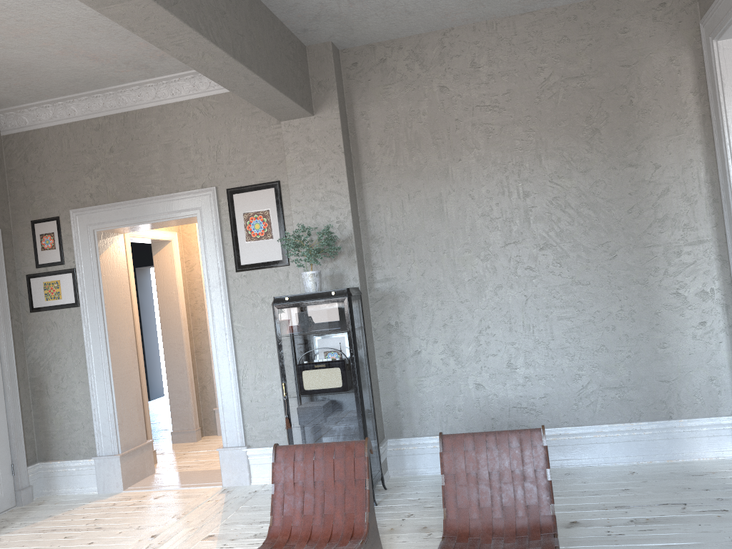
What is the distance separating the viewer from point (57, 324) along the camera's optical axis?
5429mm

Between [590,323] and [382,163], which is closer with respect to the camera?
[590,323]

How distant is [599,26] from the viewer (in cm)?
450

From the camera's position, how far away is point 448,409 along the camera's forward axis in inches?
187

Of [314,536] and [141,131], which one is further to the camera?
[141,131]

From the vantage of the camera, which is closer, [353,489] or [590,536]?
[353,489]

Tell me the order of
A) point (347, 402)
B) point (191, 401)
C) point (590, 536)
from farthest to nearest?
point (191, 401) → point (347, 402) → point (590, 536)

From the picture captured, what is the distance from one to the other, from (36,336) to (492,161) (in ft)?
13.6

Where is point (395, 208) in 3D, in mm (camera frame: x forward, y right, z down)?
(4814, 18, -503)

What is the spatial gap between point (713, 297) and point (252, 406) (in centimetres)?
352

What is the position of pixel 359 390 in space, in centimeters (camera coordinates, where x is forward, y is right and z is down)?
(425, -22, 78)

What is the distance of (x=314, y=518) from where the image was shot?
3.04 meters

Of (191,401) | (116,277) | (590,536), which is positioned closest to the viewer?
(590,536)

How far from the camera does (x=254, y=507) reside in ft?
14.7

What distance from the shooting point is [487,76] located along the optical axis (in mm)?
4666

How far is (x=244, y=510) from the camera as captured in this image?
4442 mm

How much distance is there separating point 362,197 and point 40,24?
2362 mm

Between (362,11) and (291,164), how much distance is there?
121cm

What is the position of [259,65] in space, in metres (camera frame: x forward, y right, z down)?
(3.77, -0.80, -1.25)

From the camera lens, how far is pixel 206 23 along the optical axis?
10.4 ft

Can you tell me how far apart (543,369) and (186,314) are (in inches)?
166

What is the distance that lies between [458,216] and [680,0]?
6.98 feet

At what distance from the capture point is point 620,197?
4.48 metres
